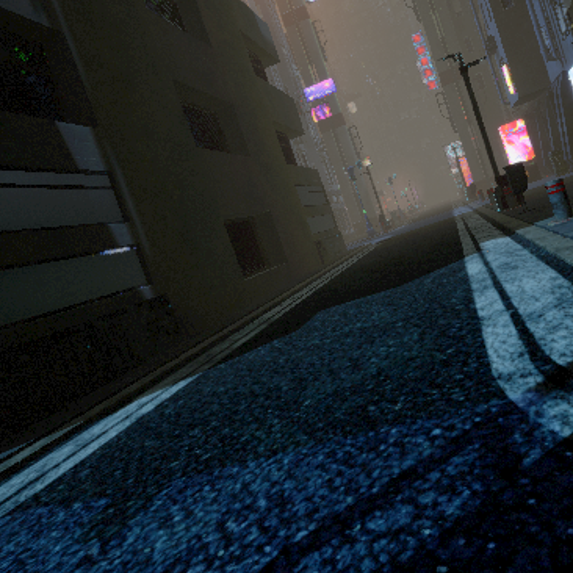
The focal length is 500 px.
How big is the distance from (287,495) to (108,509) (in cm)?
105

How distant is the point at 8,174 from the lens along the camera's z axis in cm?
633

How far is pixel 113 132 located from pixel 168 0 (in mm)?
6971

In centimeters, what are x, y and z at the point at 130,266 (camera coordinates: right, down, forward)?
(-226, -31, 783)

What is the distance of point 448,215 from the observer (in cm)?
2135

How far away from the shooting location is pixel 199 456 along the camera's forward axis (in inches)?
110

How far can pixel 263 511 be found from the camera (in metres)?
1.93

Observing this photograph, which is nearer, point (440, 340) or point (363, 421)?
point (363, 421)

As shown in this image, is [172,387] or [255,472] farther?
[172,387]

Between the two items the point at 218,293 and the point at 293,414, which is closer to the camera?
the point at 293,414

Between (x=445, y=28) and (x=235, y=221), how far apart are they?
108 feet

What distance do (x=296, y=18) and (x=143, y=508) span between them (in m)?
44.1

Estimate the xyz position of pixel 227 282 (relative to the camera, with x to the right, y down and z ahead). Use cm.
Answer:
(-112, -10, 1031)

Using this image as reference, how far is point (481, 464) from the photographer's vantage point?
5.34 feet

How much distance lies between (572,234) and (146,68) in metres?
8.35

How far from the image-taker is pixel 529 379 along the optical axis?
2.09 metres

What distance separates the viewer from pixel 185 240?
9326mm

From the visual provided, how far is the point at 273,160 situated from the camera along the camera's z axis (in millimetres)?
15243

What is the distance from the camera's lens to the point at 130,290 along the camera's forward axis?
7.66m

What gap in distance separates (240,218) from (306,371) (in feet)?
31.9

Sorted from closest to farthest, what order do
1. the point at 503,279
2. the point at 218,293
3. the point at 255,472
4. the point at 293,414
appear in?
the point at 255,472, the point at 293,414, the point at 503,279, the point at 218,293

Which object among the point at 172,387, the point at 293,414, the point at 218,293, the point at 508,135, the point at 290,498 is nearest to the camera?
the point at 290,498

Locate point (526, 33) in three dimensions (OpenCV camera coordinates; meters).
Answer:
(10.90, -11.51, 20.94)
